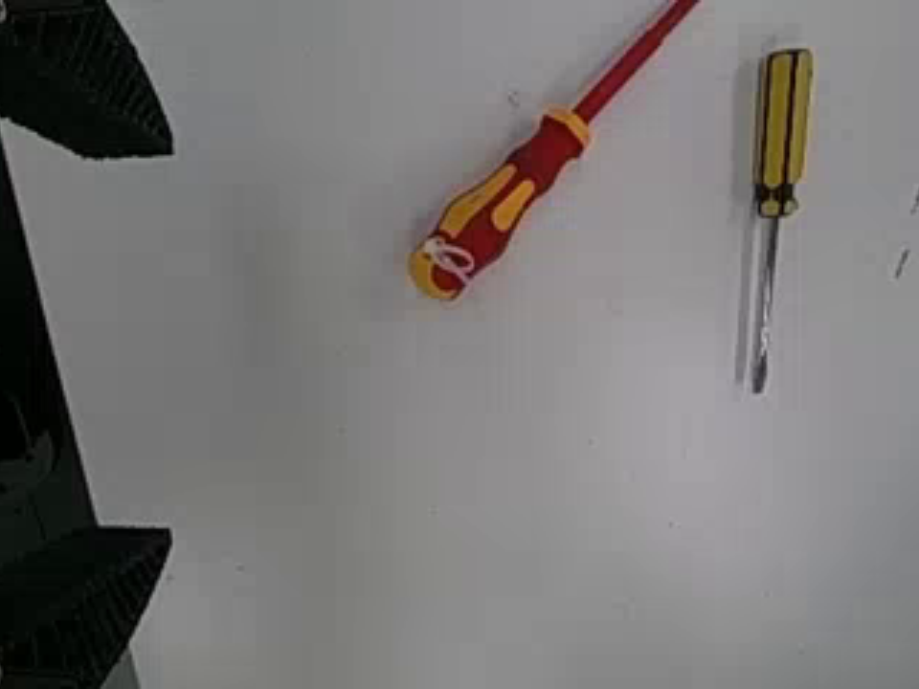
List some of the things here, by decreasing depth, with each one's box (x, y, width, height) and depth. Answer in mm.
1. yellow and black screwdriver: [752, 49, 61, 344], 289 mm
2. red and yellow screwdriver: [411, 0, 287, 301], 263 mm

